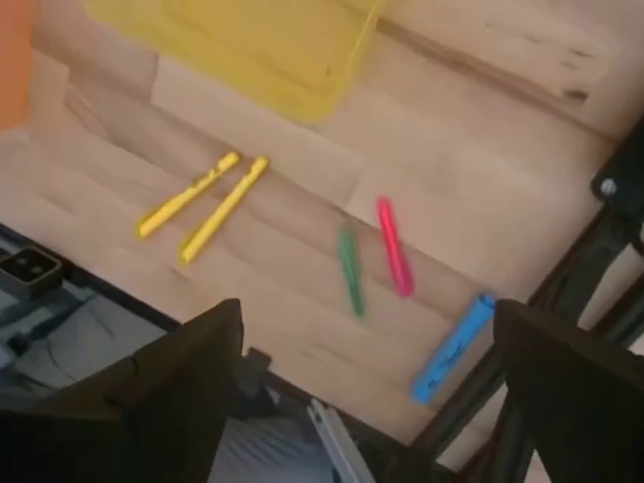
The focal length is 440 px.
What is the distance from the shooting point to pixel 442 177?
1.083 feet

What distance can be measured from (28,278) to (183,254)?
0.155m

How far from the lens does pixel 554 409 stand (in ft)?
0.267

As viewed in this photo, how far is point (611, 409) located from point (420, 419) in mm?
383

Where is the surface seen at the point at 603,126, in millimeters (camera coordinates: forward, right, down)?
(289, 191, -78)

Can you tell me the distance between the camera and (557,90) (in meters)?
0.289

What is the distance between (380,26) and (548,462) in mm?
293

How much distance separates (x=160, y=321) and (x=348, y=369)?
20.4cm

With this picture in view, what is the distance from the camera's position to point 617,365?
70 millimetres

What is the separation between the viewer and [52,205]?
44.3 centimetres

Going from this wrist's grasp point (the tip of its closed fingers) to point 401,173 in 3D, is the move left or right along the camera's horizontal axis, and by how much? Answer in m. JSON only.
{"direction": "right", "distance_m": 0.050}

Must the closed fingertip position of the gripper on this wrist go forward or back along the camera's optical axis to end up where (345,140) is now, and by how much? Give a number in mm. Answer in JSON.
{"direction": "forward", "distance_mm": 230}

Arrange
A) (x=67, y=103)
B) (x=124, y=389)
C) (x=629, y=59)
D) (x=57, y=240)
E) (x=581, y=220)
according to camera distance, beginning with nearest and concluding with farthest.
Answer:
(x=124, y=389) → (x=629, y=59) → (x=581, y=220) → (x=67, y=103) → (x=57, y=240)

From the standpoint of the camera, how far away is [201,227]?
0.396 m

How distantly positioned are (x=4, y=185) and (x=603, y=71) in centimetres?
54.1

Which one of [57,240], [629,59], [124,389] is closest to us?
[124,389]

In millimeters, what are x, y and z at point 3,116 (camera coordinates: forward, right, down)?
(415, -303, -119)

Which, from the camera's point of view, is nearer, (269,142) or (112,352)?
(269,142)

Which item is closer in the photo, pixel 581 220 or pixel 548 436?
pixel 548 436

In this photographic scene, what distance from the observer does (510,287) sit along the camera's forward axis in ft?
1.138

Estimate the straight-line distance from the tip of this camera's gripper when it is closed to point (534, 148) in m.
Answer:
0.255

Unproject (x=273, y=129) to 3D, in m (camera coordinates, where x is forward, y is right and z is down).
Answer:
(0.351, -0.039, -0.090)

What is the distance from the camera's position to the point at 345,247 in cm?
36.9

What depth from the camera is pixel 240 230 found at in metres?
0.393

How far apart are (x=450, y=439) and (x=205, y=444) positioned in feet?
1.234

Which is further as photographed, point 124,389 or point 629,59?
point 629,59

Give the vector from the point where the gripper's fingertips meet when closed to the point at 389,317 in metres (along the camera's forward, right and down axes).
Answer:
(0.277, 0.048, 0.048)
